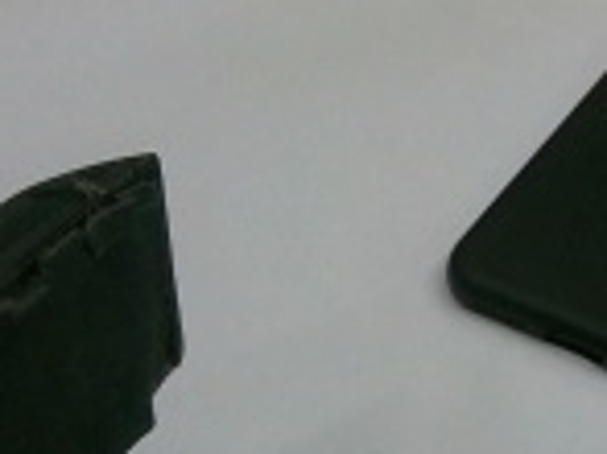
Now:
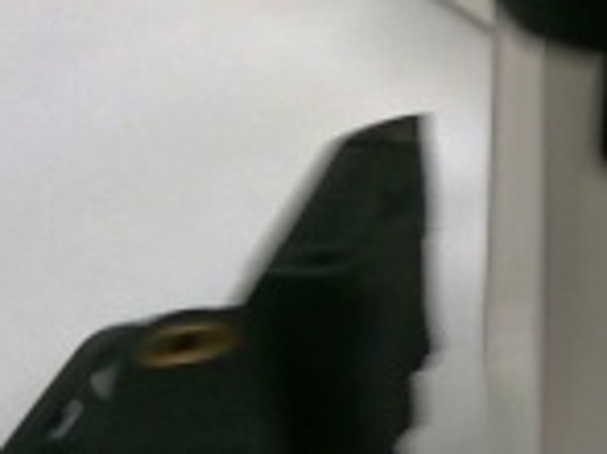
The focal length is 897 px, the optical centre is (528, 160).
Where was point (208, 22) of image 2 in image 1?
out of view
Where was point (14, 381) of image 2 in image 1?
out of view
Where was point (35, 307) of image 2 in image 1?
out of view
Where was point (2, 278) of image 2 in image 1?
out of view
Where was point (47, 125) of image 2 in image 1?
out of view
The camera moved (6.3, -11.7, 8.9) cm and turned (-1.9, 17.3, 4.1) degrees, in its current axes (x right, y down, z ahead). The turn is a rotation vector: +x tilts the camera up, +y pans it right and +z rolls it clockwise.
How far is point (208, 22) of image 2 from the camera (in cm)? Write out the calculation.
Same point in image 1: out of view, so can't triangulate
Depth ≈ 36.1 cm
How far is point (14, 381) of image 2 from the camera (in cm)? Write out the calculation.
Same point in image 1: out of view, so can't triangulate
Depth ≈ 23.1 cm
